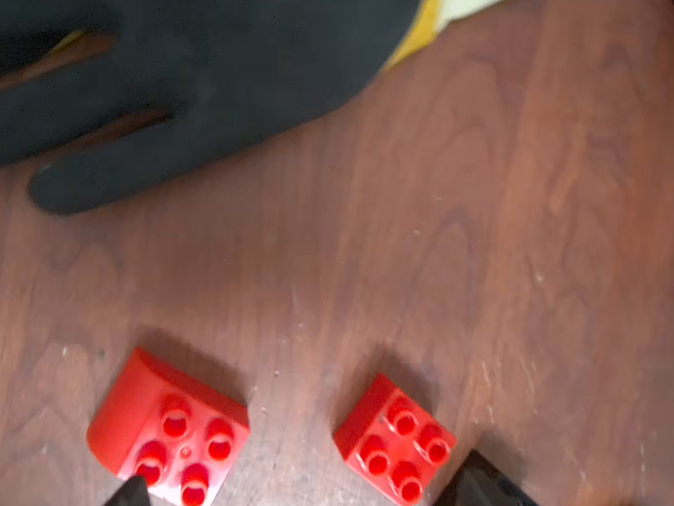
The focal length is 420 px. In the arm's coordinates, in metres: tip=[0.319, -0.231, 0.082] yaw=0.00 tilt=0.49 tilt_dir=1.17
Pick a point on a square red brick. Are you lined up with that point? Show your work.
Square red brick: at (395, 447)
Spot straight below the gripper: (272, 383)
Error right in the picture ≈ 0.043 m
Error up in the picture ≈ -0.019 m
Picture right, in the arm's axes = (cos(yaw), sin(yaw)) = (cos(0.00), sin(0.00)) = (1.000, 0.000)
Picture up, in the arm's axes = (-sin(yaw), cos(yaw)) = (0.000, 1.000)
Move = error right × picture right + error up × picture up = 0.043 × (1.000, 0.000) + (-0.019) × (0.000, 1.000) = (0.043, -0.019) m
New position = tip + move = (0.319, -0.231) + (0.043, -0.019) = (0.362, -0.250) m
Length of the move = √(0.043² + (-0.019)²) = 0.047 m
Lined up (within 0.02 m)? 0.047 ≥ 0.02, so no
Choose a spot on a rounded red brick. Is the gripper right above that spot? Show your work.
Rounded red brick: at (173, 435)
Spot straight below the gripper: (272, 383)
Error right in the picture ≈ -0.035 m
Error up in the picture ≈ -0.005 m
Picture right, in the arm's axes = (cos(yaw), sin(yaw)) = (cos(0.00), sin(0.00)) = (1.000, 0.000)
Picture up, in the arm's axes = (-sin(yaw), cos(yaw)) = (0.000, 1.000)
Move = error right × picture right + error up × picture up = -0.035 × (1.000, 0.000) + (-0.005) × (0.000, 1.000) = (-0.035, -0.005) m
New position = tip + move = (0.319, -0.231) + (-0.035, -0.005) = (0.284, -0.236) m
Length of the move = √((-0.035)² + (-0.005)²) = 0.035 m
Lined up (within 0.02 m)? 0.035 ≥ 0.02, so no
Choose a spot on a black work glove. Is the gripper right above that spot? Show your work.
Black work glove: at (205, 13)
Spot straight below the gripper: (272, 383)
Error right in the picture ≈ -0.025 m
Error up in the picture ≈ 0.122 m
Picture right, in the arm's axes = (cos(yaw), sin(yaw)) = (cos(0.00), sin(0.00)) = (1.000, 0.000)
Picture up, in the arm's axes = (-sin(yaw), cos(yaw)) = (0.000, 1.000)
Move = error right × picture right + error up × picture up = -0.025 × (1.000, 0.000) + 0.122 × (0.000, 1.000) = (-0.025, 0.122) m
New position = tip + move = (0.319, -0.231) + (-0.025, 0.122) = (0.294, -0.109) m
Length of the move = √((-0.025)² + 0.122²) = 0.125 m
Lined up (within 0.02 m)? 0.125 ≥ 0.02, so no
